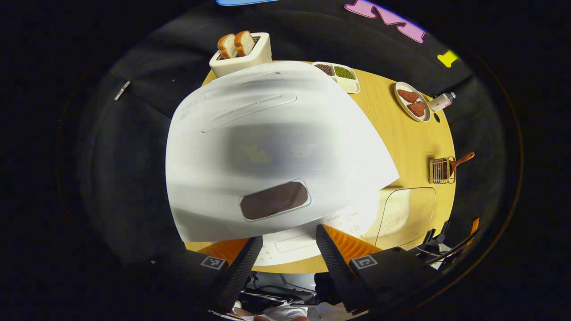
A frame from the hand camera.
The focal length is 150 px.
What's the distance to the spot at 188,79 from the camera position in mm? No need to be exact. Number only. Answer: 417
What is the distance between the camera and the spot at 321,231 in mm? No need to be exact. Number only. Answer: 119
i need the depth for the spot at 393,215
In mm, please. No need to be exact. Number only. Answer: 282
